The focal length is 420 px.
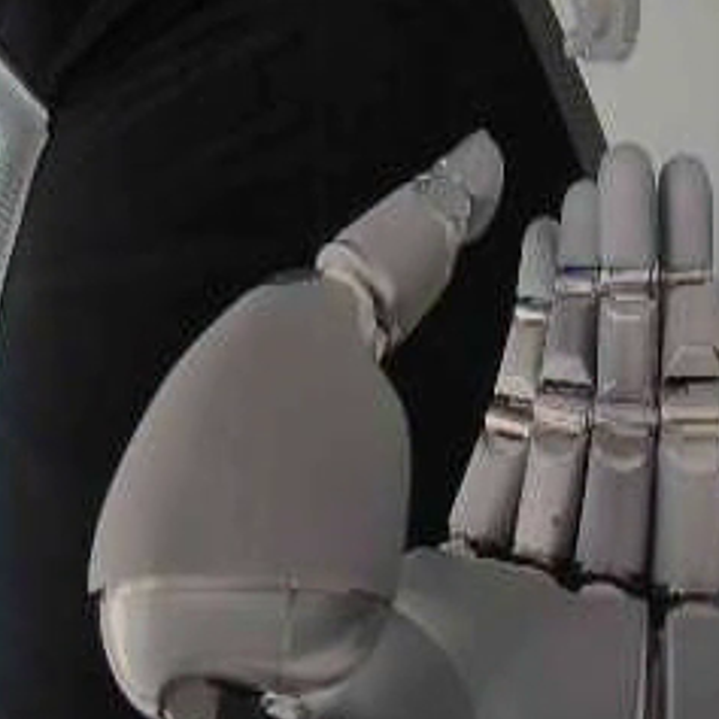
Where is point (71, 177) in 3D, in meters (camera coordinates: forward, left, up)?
(1.373, 1.176, 0.543)

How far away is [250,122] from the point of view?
3.440 feet

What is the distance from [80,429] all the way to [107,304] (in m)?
0.297

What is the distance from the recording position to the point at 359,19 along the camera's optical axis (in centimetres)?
100.1

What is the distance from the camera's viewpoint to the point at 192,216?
1047 millimetres

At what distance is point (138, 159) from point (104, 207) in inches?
6.85

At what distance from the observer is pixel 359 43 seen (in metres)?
0.977

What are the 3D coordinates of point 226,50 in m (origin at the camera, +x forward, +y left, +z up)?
(1.180, 0.472, 0.805)

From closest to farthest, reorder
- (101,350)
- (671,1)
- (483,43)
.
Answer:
(671,1), (483,43), (101,350)

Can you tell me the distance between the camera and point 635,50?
15.9cm

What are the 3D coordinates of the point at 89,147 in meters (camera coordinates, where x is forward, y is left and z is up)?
(1.372, 1.103, 0.639)

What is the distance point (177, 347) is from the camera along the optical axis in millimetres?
952

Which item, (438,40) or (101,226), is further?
(101,226)

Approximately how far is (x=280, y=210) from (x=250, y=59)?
1.705ft

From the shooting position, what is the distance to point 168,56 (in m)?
1.313

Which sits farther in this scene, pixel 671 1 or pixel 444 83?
pixel 444 83

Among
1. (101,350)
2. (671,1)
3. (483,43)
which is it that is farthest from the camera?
(101,350)

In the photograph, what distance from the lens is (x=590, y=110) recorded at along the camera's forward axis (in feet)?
0.859

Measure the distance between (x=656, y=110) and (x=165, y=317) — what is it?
107.0 centimetres

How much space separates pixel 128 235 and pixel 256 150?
474 millimetres

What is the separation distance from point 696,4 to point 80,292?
1.503 meters

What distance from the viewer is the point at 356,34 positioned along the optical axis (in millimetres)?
991

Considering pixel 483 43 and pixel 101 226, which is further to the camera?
pixel 101 226
